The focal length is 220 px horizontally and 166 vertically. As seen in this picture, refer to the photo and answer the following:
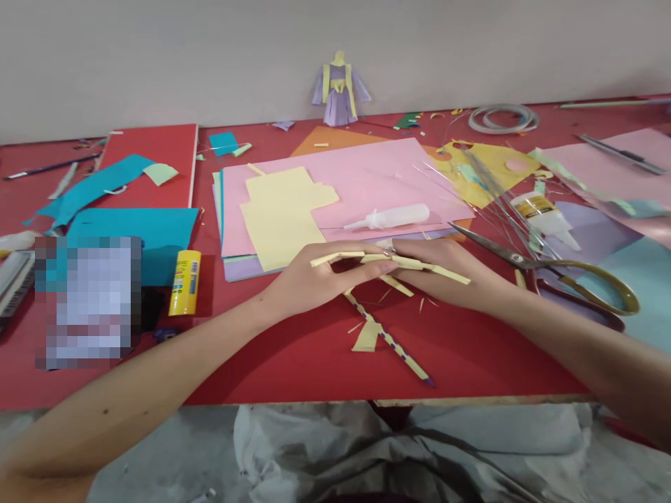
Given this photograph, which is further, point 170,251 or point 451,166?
point 451,166

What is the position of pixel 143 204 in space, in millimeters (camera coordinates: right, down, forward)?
(-278, -91, 291)

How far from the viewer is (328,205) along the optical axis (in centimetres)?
30.1

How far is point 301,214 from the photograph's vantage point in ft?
0.965

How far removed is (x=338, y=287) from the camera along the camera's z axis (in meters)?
0.183

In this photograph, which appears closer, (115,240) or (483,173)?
(115,240)

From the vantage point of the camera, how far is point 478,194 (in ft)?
1.061

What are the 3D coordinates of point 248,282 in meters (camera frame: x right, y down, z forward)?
(-0.105, 0.049, 0.256)

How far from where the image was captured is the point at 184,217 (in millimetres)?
290

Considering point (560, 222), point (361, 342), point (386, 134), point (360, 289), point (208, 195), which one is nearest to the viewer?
point (361, 342)

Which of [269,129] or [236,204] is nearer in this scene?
[236,204]

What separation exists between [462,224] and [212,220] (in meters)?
0.338

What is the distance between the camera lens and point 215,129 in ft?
1.262

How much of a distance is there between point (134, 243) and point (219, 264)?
0.098 metres

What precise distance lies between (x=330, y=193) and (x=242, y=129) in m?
0.261

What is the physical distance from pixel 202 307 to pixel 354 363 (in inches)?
7.19

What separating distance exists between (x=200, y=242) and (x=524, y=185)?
0.465 meters

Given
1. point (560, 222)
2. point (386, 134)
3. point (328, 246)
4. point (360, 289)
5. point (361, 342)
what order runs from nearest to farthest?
1. point (328, 246)
2. point (361, 342)
3. point (360, 289)
4. point (560, 222)
5. point (386, 134)

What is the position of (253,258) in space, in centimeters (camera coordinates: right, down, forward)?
(-10.4, 1.2, 26.8)

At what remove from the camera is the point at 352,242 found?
0.196 m

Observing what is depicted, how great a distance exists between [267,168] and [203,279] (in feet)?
0.775

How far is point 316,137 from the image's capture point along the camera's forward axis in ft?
1.225

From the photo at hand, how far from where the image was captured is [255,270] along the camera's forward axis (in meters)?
0.260
